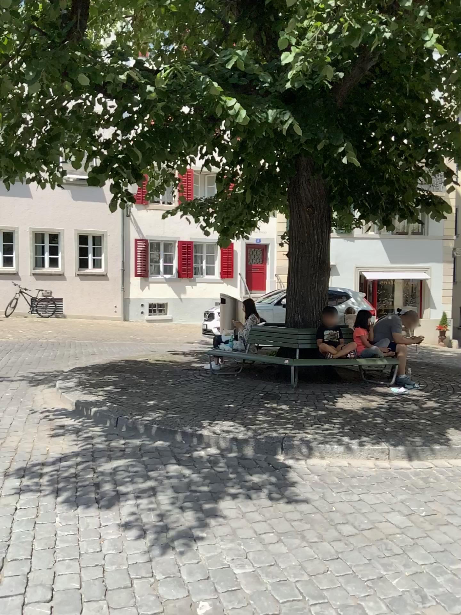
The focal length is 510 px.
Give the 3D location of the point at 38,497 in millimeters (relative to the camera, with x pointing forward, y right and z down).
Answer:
(3336, -1257, 1247)

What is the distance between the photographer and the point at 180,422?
4918 millimetres

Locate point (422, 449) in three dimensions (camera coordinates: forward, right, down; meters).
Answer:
(4.15, 1.55, 1.16)

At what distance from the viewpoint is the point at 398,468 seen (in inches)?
150

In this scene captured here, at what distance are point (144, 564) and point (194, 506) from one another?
2.20 ft

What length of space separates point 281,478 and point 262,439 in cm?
79

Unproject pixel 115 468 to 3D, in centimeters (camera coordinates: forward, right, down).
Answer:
(382, -87, 121)

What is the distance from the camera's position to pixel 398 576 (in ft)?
8.30

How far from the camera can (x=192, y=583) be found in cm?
243

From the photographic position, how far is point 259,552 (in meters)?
2.71

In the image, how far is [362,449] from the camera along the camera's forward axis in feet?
13.9

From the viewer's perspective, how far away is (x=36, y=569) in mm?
2523

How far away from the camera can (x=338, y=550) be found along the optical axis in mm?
2744

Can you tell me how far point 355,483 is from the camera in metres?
3.60
